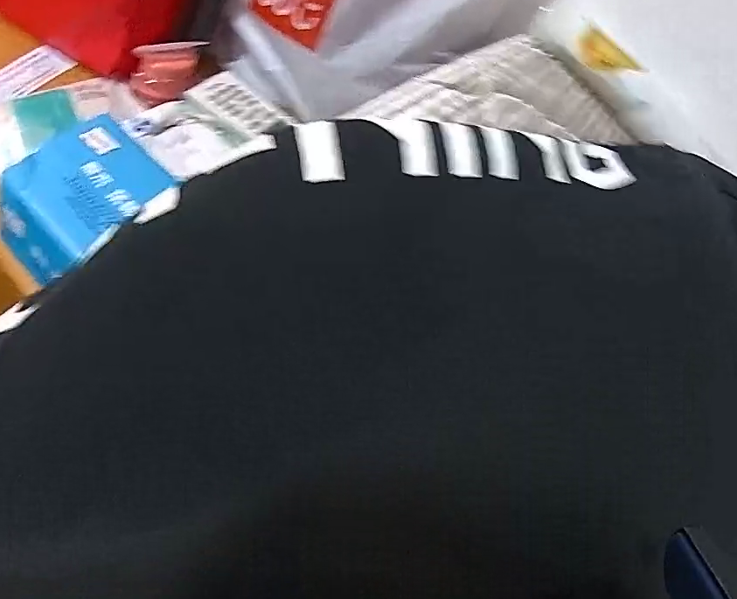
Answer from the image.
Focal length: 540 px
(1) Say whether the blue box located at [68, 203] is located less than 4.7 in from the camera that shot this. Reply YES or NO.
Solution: NO
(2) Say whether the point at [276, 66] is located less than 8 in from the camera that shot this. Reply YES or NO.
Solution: NO
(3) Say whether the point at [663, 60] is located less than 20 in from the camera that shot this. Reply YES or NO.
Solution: YES
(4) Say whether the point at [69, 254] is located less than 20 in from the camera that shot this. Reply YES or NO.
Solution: YES
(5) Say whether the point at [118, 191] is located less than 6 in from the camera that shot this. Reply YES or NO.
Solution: NO
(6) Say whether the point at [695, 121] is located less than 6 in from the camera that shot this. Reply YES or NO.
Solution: NO
